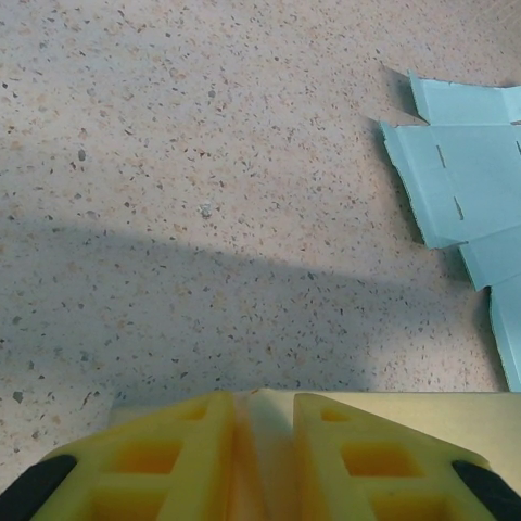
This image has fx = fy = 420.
Q: tcp to the paper box near <496, 179> along the approach axis, how far
A: approximately 31.6 centimeters
Q: So is the paper box near <496, 179> left of the fingers, or right of them?
A: right
